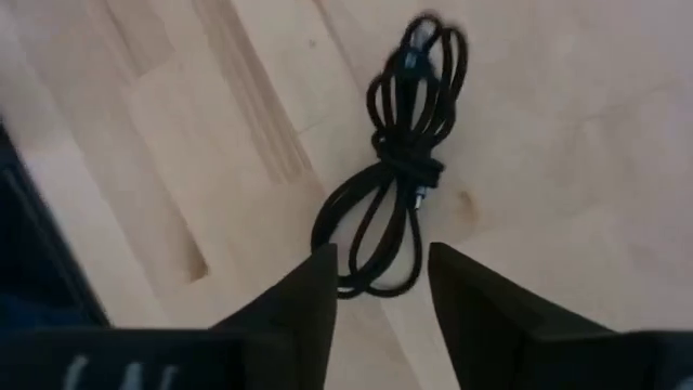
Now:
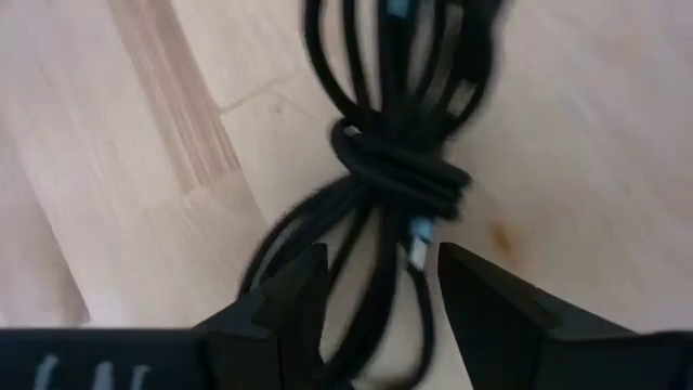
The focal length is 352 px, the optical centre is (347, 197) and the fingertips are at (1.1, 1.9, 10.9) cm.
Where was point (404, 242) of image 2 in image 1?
[410, 200]
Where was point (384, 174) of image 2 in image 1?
[402, 164]
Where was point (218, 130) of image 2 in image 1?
[296, 145]
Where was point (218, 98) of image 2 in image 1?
[295, 125]
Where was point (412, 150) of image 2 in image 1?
[416, 151]
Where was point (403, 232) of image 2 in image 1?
[411, 193]
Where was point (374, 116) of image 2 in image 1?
[394, 131]
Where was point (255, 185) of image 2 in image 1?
[320, 178]
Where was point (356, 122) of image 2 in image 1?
[385, 135]
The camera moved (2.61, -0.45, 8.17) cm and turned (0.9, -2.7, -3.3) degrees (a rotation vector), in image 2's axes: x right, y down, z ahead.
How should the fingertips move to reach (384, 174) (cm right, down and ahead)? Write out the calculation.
Match in image 1: (402, 164)
Lens distortion: small
With the camera's turn undone = (402, 164) rotated by (-0.9, 2.7, 3.3) degrees = (421, 173)
Parallax in x = 421 - 384 = 37 px
Pixels from centre = 421 - 347 = 74 px
Depth = (focal length · move right - pixels from centre · move ahead) / parallax = (352 · 2.61 - 74 · 8.17) / 37 = (918.72 - 604.58) / 37 = 314.14 / 37 = 8.5 cm
Right of the camera = (x - centre x) · depth / focal length = (384 - 347) · 8.5 / 352 = 0.9 cm
Down from the camera = (y - centre y) · depth / focal length = (174 - 197) · 8.5 / 352 = -0.6 cm
Offset = (right, down, depth) - fingertips = (0.9, -0.6, 8.5) - (1.1, 1.9, 10.9) = (-0.2, -2.5, -2.4) cm
Is that point where the fingertips would close? no
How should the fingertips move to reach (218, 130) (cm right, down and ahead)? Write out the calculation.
Match in image 1: (296, 145)
Lens distortion: small
With the camera's turn undone = (296, 145) rotated by (-0.9, 2.7, 3.3) degrees = (316, 149)
Parallax in x = 316 - 218 = 98 px
Pixels from centre = 316 - 347 = -31 px
Depth = (focal length · move right - pixels from centre · move ahead) / parallax = (352 · 2.61 - (-31) · 8.17) / 98 = (918.72 - (-253.27)) / 98 = 1171.99 / 98 = 12.0 cm
Right of the camera = (x - centre x) · depth / focal length = (218 - 347) · 12.0 / 352 = -4.4 cm
Down from the camera = (y - centre y) · depth / focal length = (130 - 197) · 12.0 / 352 = -2.3 cm
Offset = (right, down, depth) - fingertips = (-4.4, -2.3, 12.0) - (1.1, 1.9, 10.9) = (-5.5, -4.2, 1.1) cm
Is that point where the fingertips would close? no
